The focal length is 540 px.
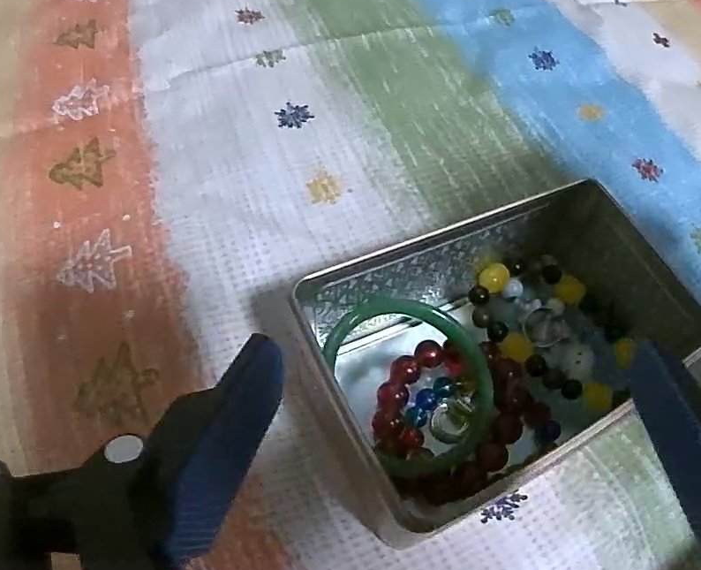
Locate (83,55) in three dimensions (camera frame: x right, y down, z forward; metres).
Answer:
(-0.201, -0.153, 0.334)

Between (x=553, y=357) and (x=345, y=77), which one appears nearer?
(x=553, y=357)

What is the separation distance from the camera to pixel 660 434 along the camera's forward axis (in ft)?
0.276

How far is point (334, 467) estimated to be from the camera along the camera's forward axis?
0.214 m

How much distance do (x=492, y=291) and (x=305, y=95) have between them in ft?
0.563

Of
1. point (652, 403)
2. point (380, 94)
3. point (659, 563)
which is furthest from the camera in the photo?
point (380, 94)

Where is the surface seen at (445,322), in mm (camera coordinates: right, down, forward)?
(40, 16, 230)

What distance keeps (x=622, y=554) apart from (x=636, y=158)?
9.54 inches

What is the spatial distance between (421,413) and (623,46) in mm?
347

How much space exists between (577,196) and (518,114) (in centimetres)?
12.7

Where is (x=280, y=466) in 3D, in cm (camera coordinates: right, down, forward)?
(-3.1, 7.4, 21.3)

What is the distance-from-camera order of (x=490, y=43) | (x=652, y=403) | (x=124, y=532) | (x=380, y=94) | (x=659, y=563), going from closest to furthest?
(x=124, y=532)
(x=652, y=403)
(x=659, y=563)
(x=380, y=94)
(x=490, y=43)

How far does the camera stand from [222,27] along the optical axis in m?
0.353

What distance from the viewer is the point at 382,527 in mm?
181

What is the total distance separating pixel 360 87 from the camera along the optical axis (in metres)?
0.329

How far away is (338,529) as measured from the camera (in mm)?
202

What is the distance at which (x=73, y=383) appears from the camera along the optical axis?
0.223 metres

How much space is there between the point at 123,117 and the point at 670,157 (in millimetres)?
359

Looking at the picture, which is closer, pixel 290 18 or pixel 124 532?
pixel 124 532

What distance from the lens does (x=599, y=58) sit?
0.363 m

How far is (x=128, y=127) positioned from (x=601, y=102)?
318mm

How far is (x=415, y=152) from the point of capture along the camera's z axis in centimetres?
30.4

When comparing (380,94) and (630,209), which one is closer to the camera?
(630,209)
